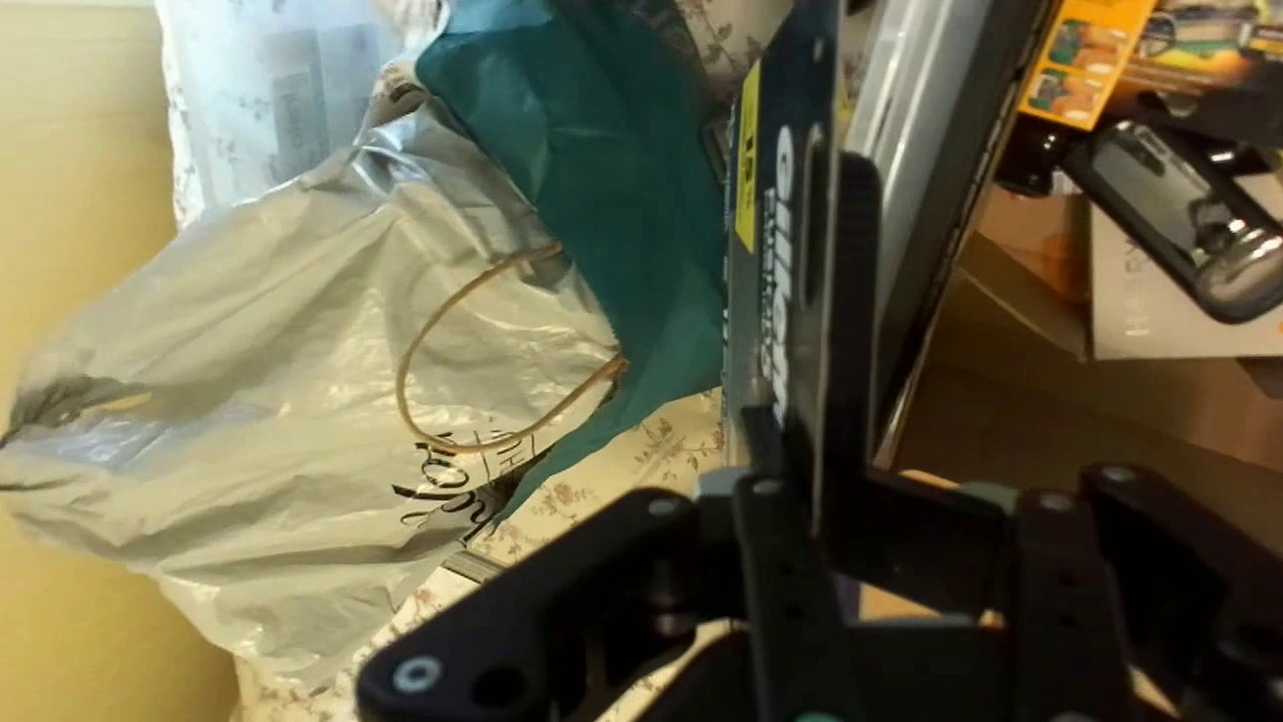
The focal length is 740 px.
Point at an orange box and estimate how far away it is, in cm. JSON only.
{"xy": [1089, 60], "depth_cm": 40.9}
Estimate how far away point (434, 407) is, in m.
0.35
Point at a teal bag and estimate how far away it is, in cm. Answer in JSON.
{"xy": [602, 169], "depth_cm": 36.9}
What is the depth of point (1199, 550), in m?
0.10
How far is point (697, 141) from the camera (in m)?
0.49
